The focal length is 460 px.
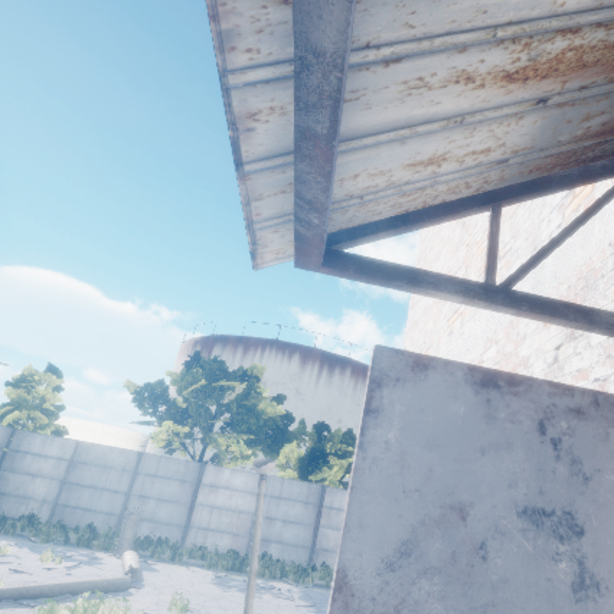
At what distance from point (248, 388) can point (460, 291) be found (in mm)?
25276

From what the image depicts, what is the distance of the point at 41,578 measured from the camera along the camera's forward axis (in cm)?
1193

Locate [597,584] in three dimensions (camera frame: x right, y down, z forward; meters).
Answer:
(0.79, 0.76, 1.11)

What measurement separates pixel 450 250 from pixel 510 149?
4367 mm

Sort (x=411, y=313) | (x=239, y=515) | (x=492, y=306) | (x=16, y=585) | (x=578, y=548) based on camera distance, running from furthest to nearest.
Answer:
(x=239, y=515) > (x=16, y=585) > (x=411, y=313) > (x=492, y=306) > (x=578, y=548)

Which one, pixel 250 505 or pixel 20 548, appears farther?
pixel 250 505

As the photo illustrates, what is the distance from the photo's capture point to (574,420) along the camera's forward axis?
4.23ft

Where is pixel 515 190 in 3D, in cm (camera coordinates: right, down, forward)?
(88, -48, 187)

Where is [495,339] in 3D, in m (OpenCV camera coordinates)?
(1.53, 0.27, 3.54)

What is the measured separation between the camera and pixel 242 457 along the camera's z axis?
78.7 ft

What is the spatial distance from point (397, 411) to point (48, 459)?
81.8 feet

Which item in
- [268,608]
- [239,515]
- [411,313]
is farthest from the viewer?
[239,515]

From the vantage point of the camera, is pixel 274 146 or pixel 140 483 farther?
pixel 140 483

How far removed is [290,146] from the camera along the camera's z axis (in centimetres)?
128

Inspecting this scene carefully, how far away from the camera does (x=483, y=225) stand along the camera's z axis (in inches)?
181

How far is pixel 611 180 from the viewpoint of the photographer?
2.36 meters

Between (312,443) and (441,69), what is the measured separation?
101ft

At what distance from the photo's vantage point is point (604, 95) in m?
1.53

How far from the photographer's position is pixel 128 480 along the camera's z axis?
21725 millimetres

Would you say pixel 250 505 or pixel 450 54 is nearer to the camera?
pixel 450 54

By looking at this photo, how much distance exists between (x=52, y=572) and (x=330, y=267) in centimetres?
1478

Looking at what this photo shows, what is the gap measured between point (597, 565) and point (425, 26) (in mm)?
1446

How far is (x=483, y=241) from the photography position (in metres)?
4.47
